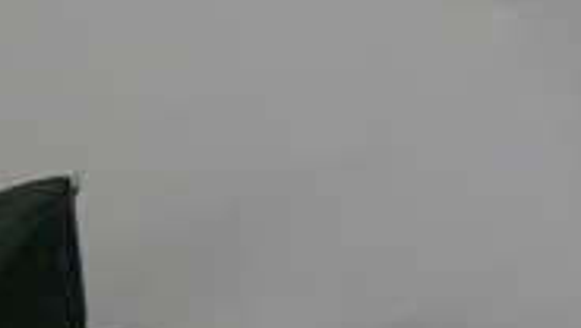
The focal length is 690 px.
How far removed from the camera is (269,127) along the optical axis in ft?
0.804

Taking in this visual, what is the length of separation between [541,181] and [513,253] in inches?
1.33

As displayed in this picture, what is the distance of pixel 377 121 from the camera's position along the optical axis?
247mm

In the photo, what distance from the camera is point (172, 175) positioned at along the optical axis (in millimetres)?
229

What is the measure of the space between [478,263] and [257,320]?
0.068 m

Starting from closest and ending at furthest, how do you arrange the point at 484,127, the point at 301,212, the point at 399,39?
1. the point at 301,212
2. the point at 484,127
3. the point at 399,39

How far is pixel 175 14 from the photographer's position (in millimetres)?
293

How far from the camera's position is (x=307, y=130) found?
9.59 inches

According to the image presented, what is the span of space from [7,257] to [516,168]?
19.2cm

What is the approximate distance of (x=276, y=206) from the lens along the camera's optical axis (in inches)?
8.64

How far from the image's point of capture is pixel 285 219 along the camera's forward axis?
0.216m

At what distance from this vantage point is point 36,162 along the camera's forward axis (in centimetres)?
23.2

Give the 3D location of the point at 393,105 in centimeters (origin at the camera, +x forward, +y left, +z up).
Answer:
(25.4, -3.8, 2.2)

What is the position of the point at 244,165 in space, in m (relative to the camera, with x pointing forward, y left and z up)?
(0.232, 0.015, -0.001)

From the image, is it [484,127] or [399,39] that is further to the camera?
[399,39]

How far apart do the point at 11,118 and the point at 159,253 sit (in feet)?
0.281

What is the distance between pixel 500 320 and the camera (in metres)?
0.191

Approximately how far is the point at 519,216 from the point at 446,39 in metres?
0.095

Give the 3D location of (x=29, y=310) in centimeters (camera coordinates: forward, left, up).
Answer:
(7.6, 2.9, -1.6)

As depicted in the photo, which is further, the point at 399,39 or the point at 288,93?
the point at 399,39

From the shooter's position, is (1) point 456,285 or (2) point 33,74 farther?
(2) point 33,74

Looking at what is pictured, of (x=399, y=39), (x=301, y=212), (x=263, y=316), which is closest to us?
(x=263, y=316)

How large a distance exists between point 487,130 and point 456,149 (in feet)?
0.053
